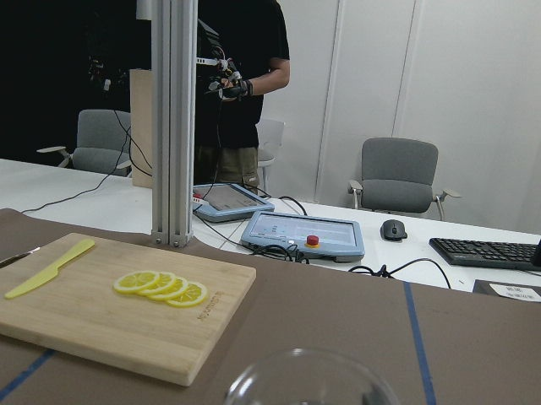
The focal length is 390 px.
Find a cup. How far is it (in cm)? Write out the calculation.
Position in the image: (293, 375)
Endpoints: (238, 376), (379, 376)
Apparent span = 379 - 238 = 141 px
Actual span ≈ 15.1 cm
Depth = focal length · actual span / apparent span = 390 · 15.1 / 141 = 41.8 cm
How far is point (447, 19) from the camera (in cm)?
218.3
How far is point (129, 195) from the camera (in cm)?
127.5
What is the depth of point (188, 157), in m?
0.632
